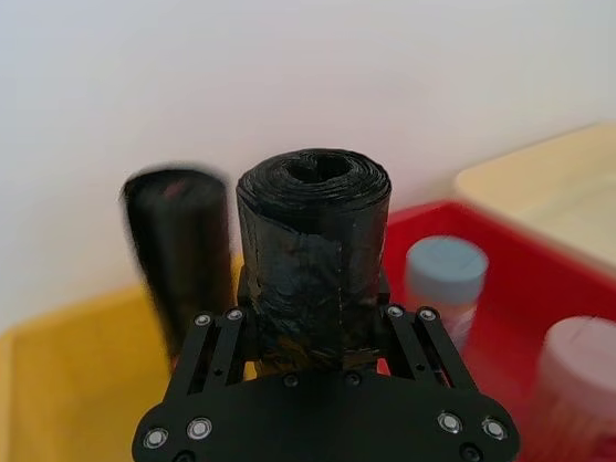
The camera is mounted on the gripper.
How far does the camera sit from point x=228, y=429?
A. 7.7 in
B. 4.4 in
C. 13.6 in
D. 2.5 in
Answer:
B
How far does the camera sit from point x=354, y=373?
A. 3.2 in
B. 5.0 in
Answer:
B
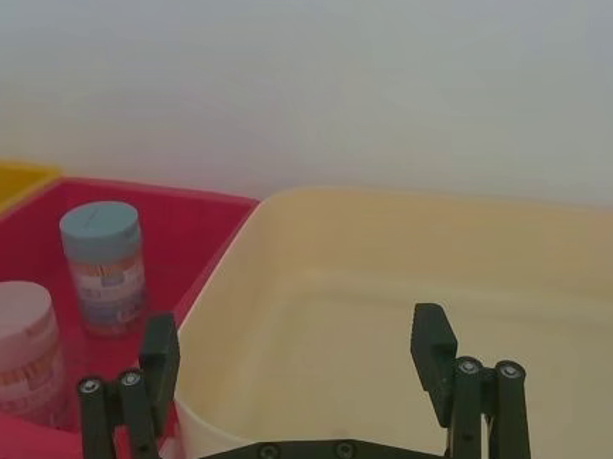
How far does the camera sit from point x=513, y=115?
A. 8.4 in
B. 14.8 in
Answer:
B
How far does the camera sit from point x=537, y=312?
A. 8.8 in
B. 15.4 in
C. 5.1 in
Answer:
B
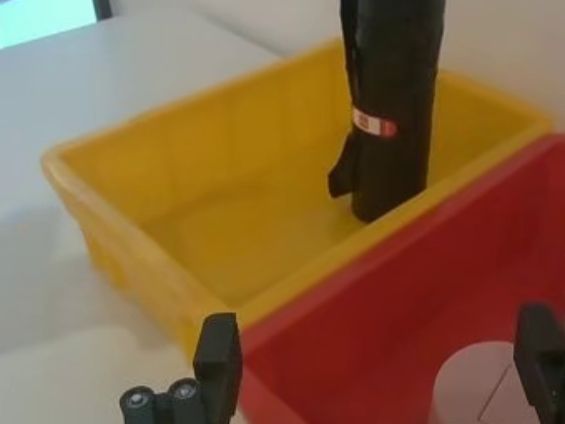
How far does the camera sit from point x=115, y=281?
A. 24.7 in
B. 14.8 in
Answer:
B
How far does the camera sit from point x=17, y=223?
A. 5.4 in
B. 9.6 in
C. 17.0 in
D. 3.1 in
Answer:
C
